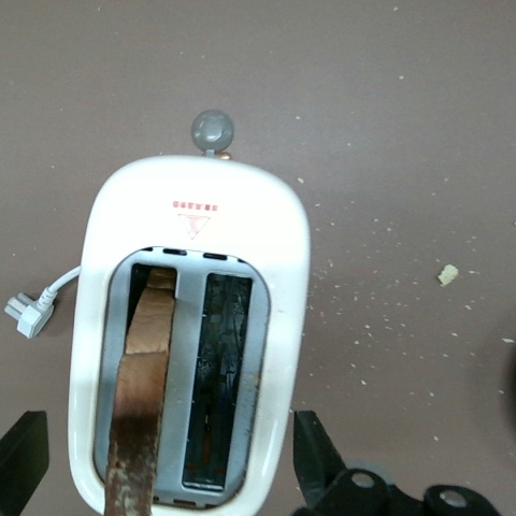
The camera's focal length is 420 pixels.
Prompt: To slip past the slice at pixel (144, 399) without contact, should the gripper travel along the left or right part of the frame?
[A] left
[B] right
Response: B

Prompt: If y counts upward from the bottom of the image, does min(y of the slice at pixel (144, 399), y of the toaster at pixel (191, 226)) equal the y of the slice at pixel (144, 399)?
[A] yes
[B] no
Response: A

